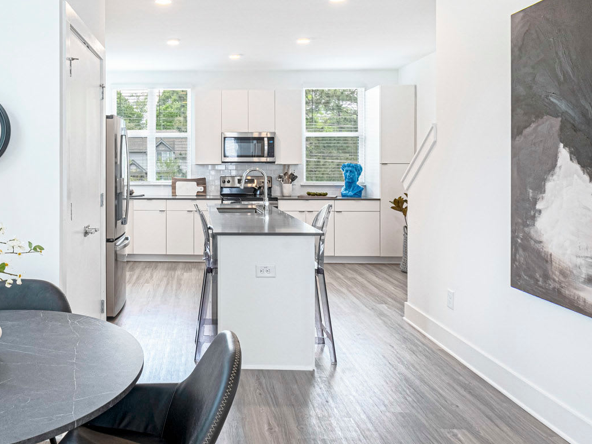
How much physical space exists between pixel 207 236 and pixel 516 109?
2119mm

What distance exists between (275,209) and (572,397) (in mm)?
2933

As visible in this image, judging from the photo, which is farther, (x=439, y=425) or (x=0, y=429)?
(x=439, y=425)

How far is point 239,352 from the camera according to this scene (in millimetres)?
1329

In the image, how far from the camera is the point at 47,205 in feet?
7.40

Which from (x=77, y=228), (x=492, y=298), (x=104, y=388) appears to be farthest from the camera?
(x=492, y=298)

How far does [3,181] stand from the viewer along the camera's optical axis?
221 centimetres

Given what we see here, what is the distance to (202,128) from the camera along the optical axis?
673 cm

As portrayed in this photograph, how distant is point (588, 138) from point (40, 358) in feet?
7.77

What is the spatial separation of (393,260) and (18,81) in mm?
5682

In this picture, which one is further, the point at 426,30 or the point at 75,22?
the point at 426,30

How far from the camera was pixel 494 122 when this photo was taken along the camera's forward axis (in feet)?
10.4

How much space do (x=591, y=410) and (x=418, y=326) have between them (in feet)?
5.53

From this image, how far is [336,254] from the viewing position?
682 centimetres

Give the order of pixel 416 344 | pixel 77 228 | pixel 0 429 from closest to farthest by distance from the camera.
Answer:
1. pixel 0 429
2. pixel 77 228
3. pixel 416 344

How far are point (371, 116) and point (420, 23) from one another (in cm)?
213

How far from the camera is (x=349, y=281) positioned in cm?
587

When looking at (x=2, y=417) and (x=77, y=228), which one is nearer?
(x=2, y=417)

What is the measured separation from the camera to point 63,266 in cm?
235

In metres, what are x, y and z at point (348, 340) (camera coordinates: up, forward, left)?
(-0.85, 3.95, -0.35)

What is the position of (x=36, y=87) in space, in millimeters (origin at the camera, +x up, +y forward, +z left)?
(642, 2176, 1237)

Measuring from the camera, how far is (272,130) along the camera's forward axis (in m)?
6.93

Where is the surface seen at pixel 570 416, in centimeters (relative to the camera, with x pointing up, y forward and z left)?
(-87, 271, -122)
